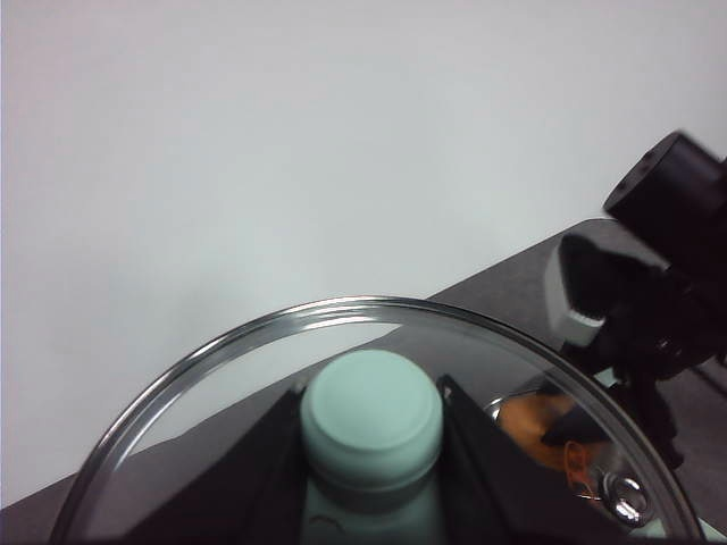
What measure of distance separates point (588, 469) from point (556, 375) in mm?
29

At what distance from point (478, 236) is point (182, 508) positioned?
35.15 inches

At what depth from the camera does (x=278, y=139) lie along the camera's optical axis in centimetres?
63.4

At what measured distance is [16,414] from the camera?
579 millimetres

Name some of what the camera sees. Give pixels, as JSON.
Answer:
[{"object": "glass lid", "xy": [228, 376]}]

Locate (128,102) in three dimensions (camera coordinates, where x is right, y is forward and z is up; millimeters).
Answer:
(-245, 523, 172)

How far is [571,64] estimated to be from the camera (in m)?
0.89

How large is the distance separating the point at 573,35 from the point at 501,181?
0.862ft

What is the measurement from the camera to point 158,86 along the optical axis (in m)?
0.53

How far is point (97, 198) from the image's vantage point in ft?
1.77

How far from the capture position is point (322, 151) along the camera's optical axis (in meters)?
0.68

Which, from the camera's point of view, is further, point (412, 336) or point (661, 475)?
point (412, 336)

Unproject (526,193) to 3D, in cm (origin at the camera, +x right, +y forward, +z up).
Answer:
(28.8, 96.3, 14.8)

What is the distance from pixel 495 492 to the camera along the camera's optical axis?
0.08m

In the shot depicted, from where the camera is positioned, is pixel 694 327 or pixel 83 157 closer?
pixel 694 327

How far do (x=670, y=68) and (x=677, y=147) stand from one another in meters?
0.95

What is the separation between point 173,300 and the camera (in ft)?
2.09

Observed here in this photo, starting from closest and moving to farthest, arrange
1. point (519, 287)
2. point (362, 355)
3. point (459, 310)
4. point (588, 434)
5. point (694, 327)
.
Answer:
point (362, 355) < point (588, 434) < point (459, 310) < point (694, 327) < point (519, 287)
